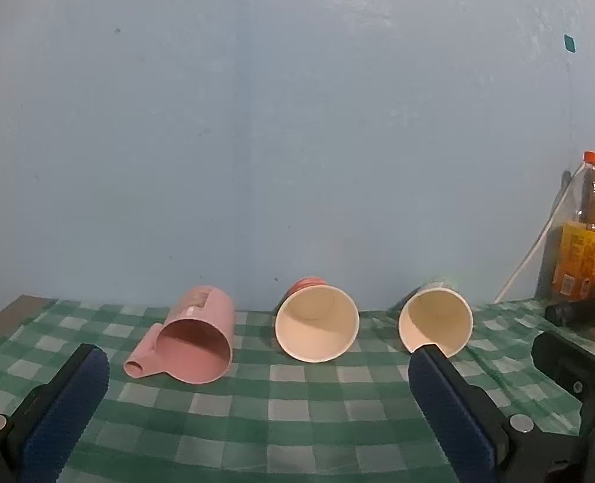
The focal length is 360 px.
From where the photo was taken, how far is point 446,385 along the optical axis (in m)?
0.085

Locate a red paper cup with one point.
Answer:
(317, 327)

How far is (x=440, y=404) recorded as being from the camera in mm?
86

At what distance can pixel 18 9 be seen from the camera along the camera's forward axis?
1.091ft

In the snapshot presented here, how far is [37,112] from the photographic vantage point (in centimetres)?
38.3

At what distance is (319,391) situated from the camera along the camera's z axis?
0.326 meters

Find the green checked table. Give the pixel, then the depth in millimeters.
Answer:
(259,438), 258 millimeters

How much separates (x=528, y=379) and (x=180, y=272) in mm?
458

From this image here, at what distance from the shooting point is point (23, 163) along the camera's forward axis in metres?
0.397

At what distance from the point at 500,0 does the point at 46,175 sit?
29.16 inches

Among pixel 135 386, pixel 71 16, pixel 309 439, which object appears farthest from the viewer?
pixel 71 16

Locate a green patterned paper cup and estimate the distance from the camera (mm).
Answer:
(435, 321), 413 mm

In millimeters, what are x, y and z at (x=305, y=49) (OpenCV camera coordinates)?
(15, -242, 411)

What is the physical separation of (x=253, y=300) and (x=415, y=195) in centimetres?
26.5

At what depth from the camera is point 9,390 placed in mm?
244

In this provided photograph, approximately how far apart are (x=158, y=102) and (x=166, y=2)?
0.142 metres

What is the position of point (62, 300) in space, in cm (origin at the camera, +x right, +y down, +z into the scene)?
(-34.6, 8.9, 44.9)

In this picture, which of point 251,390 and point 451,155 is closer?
point 251,390

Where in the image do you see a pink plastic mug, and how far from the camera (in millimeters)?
(194, 344), 369 millimeters

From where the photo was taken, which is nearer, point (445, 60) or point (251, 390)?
point (251, 390)

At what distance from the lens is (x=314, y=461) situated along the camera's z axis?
0.237 meters
